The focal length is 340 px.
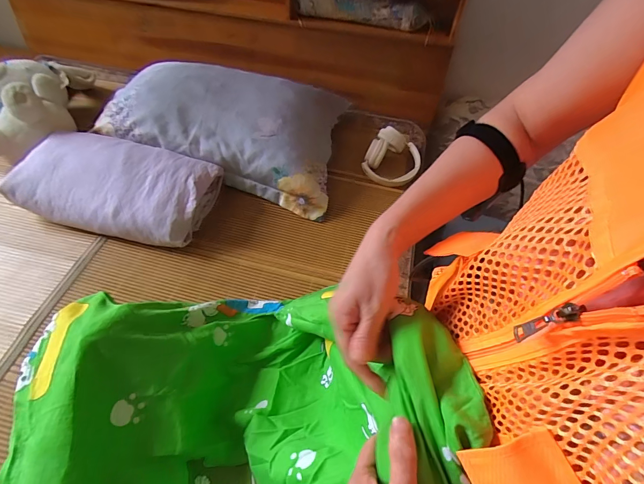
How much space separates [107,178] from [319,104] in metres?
0.577

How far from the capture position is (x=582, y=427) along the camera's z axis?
188 mm

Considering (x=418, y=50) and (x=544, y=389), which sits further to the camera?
(x=418, y=50)

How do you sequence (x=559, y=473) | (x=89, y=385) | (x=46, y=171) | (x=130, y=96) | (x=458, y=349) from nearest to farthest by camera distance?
(x=559, y=473), (x=458, y=349), (x=89, y=385), (x=46, y=171), (x=130, y=96)

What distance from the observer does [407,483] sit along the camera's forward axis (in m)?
0.235

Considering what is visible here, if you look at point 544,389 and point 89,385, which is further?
point 89,385

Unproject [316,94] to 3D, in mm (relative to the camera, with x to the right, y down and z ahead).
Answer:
(-15, -423, 980)

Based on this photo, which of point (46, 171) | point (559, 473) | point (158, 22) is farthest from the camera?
point (158, 22)

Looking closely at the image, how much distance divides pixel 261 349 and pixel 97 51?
1.260m

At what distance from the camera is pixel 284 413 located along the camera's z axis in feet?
1.849

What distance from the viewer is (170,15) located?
1092 millimetres

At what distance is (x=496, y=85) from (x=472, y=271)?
1.250 metres

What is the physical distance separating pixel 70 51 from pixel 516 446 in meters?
1.667

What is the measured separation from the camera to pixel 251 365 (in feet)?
2.100

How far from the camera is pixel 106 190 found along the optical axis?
775 mm

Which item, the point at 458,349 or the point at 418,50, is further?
the point at 418,50

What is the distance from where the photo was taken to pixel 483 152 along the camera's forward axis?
1.107 ft

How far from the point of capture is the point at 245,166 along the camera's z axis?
2.905ft

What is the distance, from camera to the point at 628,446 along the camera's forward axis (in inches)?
6.54

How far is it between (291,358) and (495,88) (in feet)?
3.962

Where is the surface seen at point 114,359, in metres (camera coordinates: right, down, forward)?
(-0.302, 0.171, 0.497)

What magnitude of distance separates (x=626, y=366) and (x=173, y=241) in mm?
769

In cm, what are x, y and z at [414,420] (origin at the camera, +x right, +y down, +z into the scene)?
(7.2, 13.7, 26.4)
